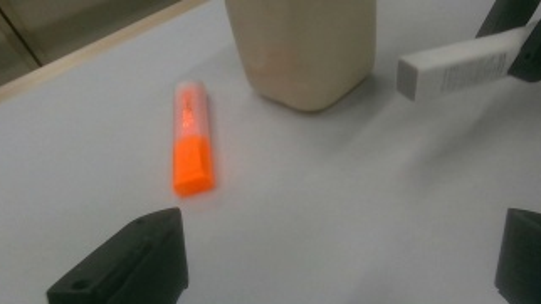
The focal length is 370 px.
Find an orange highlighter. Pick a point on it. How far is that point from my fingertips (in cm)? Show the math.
Where the fingertips would meet: at (335, 226), depth ≈ 11.4 cm
Orange highlighter: at (194, 178), depth ≈ 21.7 cm
Forward = object depth − fingertip depth = 21.7 − 11.4 = 10.3 cm
Right of the fingertips ≈ -7.6 cm
Down from the fingertips ≈ -2.1 cm
Distance = √(forward² + right² + down²) = √(10.3² + (-7.6)² + (-2.1)²) = 13.0 cm
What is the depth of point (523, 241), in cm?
8.4
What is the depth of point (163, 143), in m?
0.264
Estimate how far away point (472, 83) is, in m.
0.188
